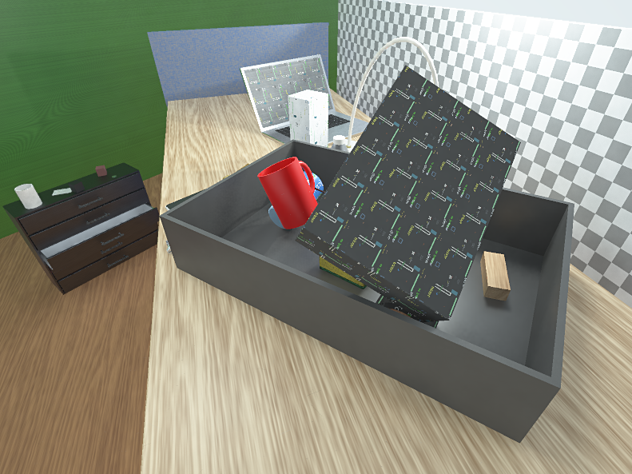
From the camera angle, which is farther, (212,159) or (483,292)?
(212,159)

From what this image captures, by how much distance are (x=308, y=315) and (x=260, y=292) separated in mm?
92

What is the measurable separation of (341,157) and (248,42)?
1059 mm

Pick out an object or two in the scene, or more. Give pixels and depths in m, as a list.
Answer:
- mug (290, 191): 0.575 m
- block (494, 276): 0.600 m
- box (414, 198): 0.441 m
- laptop (287, 81): 1.262 m

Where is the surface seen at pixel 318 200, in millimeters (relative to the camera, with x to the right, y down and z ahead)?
(6, -90, 862)

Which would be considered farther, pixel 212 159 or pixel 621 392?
pixel 212 159

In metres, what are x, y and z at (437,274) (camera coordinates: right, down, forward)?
(0.145, 0.045, 0.420)

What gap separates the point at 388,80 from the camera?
1.296 m

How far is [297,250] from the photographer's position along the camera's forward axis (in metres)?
0.706

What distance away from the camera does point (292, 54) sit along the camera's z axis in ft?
5.347

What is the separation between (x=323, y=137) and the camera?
902mm

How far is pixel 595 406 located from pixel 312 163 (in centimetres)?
68.3

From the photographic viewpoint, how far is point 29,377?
4.951ft

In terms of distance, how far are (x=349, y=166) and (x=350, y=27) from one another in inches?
53.60

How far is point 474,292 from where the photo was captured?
1.987 feet

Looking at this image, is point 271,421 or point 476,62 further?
point 476,62

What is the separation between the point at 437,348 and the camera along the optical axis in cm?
40.6

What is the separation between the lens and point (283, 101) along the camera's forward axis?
1258mm
